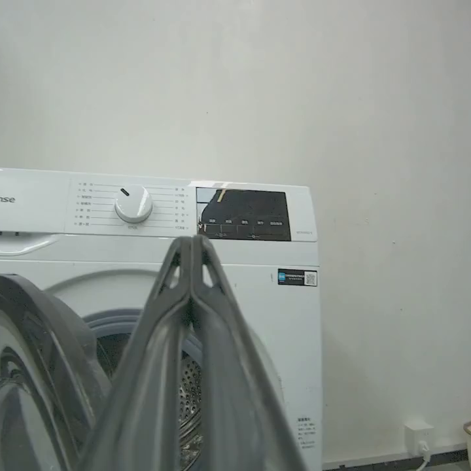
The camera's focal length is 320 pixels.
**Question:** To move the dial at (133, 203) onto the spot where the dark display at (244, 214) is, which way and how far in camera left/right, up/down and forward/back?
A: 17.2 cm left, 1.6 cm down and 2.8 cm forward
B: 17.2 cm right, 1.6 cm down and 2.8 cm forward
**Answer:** B

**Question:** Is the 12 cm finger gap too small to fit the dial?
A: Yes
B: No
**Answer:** B

